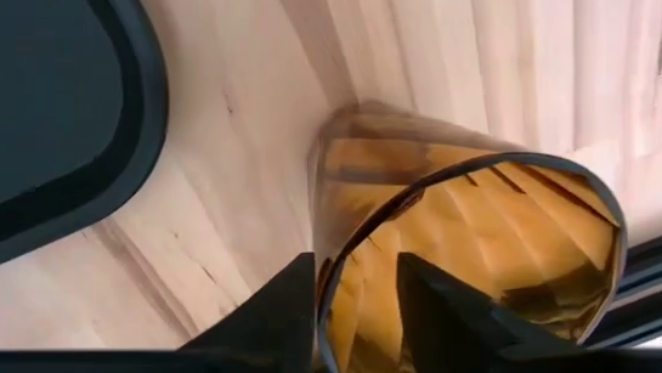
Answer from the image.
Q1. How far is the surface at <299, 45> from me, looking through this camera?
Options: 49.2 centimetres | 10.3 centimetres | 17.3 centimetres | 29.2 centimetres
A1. 17.3 centimetres

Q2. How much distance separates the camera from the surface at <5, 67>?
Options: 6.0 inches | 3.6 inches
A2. 6.0 inches

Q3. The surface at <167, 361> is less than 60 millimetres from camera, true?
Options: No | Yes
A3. Yes

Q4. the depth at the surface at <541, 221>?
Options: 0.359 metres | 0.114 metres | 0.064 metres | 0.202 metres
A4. 0.114 metres

